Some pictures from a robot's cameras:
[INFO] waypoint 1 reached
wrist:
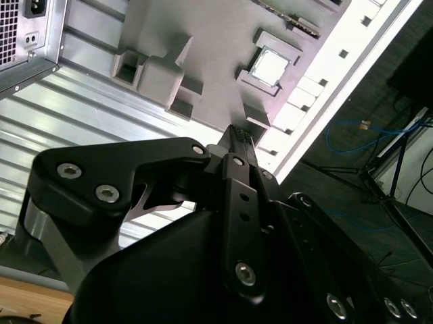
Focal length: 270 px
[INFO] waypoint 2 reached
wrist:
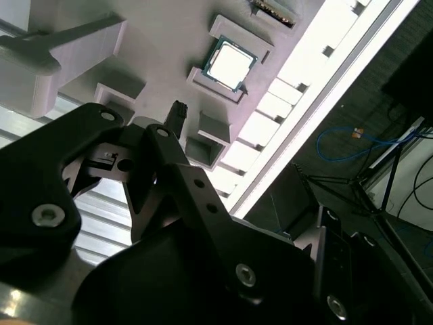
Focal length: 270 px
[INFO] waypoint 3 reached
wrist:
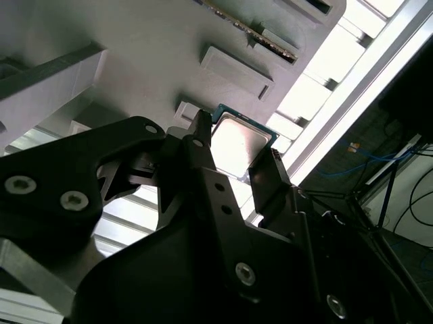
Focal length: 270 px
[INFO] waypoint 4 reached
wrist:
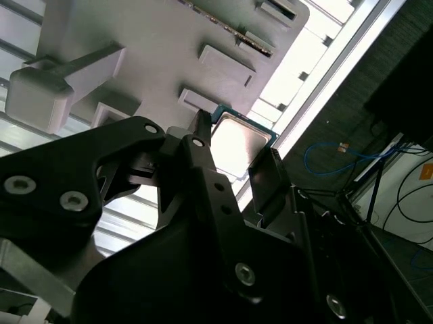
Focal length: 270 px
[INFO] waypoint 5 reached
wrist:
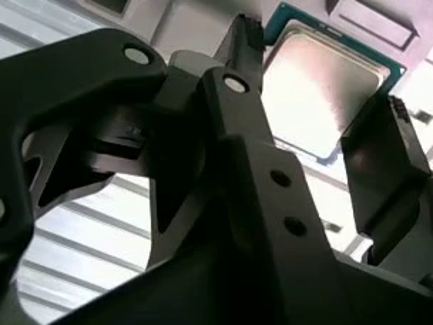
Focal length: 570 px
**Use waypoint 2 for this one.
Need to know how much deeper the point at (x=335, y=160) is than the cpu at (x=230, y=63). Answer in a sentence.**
Depth-wise, the point at (x=335, y=160) exceeds the cpu at (x=230, y=63) by 109.9 centimetres.

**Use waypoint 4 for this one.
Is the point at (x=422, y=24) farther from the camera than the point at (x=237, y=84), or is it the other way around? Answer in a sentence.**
Between the point at (x=422, y=24) and the point at (x=237, y=84), the greater distance from the camera belongs to the point at (x=422, y=24).

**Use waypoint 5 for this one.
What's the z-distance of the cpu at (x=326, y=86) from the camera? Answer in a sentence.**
The z-distance from the camera to the cpu at (x=326, y=86) is 15.0 centimetres.

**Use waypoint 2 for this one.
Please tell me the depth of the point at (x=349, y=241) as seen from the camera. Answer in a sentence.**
The z-distance from the camera to the point at (x=349, y=241) is 11.2 centimetres.

